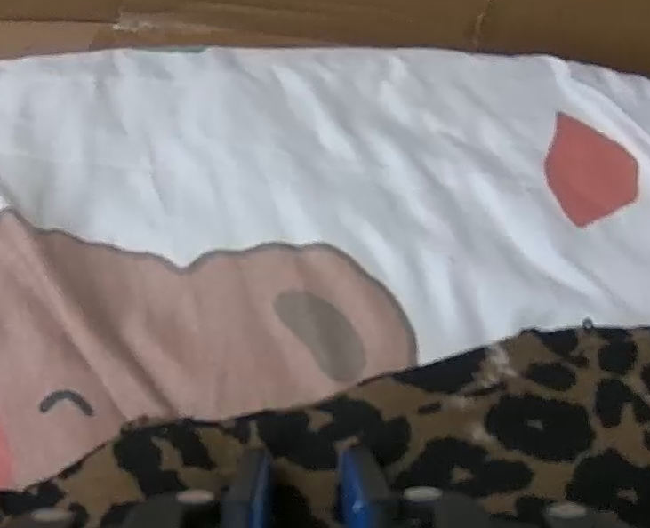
nearer of the spot at (6, 366) and the spot at (105, 181) ... The spot at (6, 366).
deeper of the spot at (634, 165) and the spot at (167, 183) ... The spot at (634, 165).
deeper object, the spot at (577, 458) vs the spot at (27, 68) ... The spot at (27, 68).
depth at the spot at (244, 152) ... 22.9 centimetres.
the spot at (6, 366)–the spot at (244, 152) distance ... 11.2 centimetres.
